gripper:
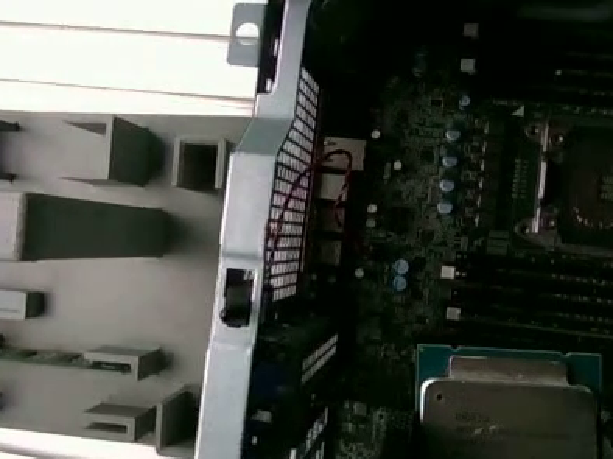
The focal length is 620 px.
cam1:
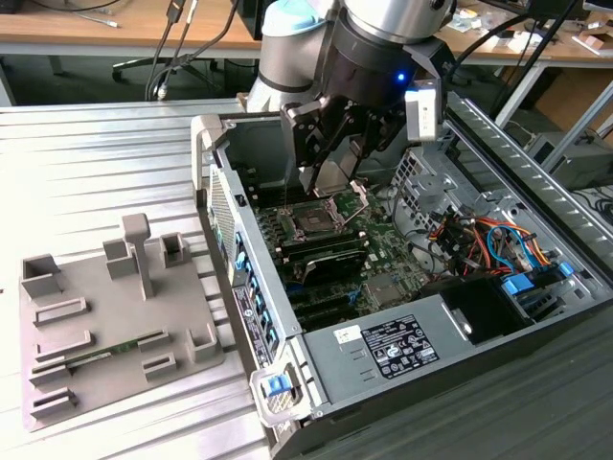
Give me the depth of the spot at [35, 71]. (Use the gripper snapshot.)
0.412 metres.

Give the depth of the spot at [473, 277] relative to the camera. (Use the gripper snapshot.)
That's 0.323 metres.

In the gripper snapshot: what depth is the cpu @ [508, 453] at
About 0.138 metres.

